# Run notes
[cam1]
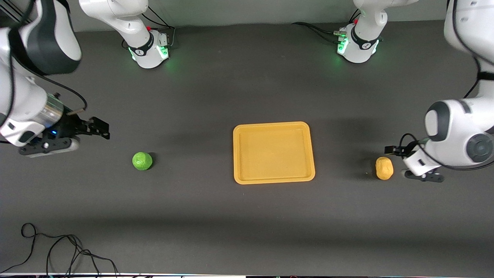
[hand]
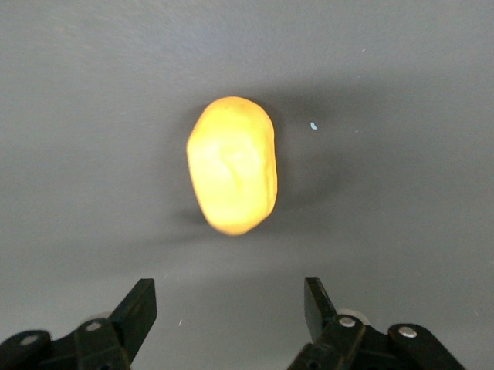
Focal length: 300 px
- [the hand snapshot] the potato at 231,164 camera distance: 7 inches
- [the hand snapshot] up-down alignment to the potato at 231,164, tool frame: Up: 3 inches
